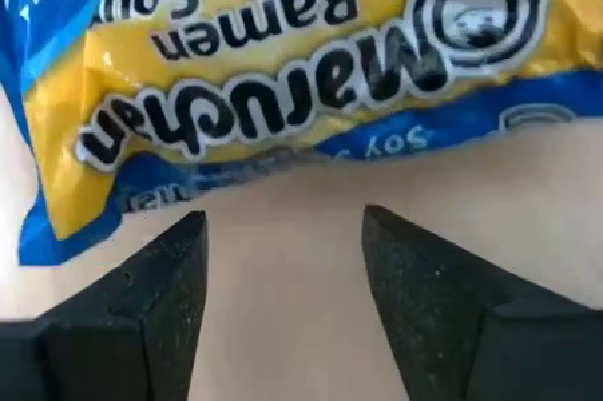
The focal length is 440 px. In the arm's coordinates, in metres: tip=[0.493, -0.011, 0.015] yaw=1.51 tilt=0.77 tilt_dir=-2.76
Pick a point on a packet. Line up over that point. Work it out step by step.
Packet: pixel (309, 47)
Where the gripper would land: (308, 244)
Gap right in the picture ≈ 0.017 m
Gap up in the picture ≈ 0.026 m
Picture right, in the arm's axes = (cos(yaw), sin(yaw)) = (cos(1.51), sin(1.51)) = (0.061, 0.998)
Picture up, in the arm's axes = (-sin(yaw), cos(yaw)) = (-0.998, 0.061)
Move = gap right · picture right + gap up · picture up = 0.017 · (0.061, 0.998) + 0.026 · (-0.998, 0.061) = (-0.025, 0.019) m
Target = tip + move = (0.493, -0.011) + (-0.025, 0.019) = (0.468, 0.008) m
Length of the move = √((-0.025)² + 0.019²) = 0.031 m
Already lined up (within 0.02 m)? 0.031 ≥ 0.02, so no
